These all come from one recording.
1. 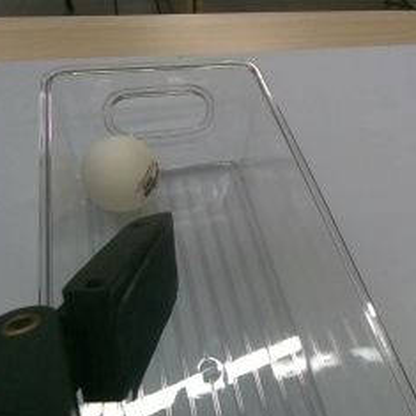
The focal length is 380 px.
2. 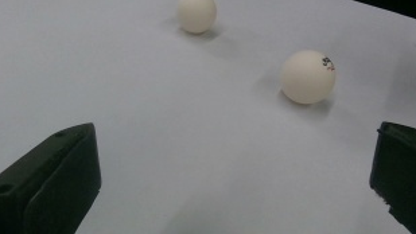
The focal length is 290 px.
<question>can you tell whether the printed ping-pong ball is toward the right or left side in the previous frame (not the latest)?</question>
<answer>Left</answer>
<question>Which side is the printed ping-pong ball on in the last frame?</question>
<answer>Right</answer>
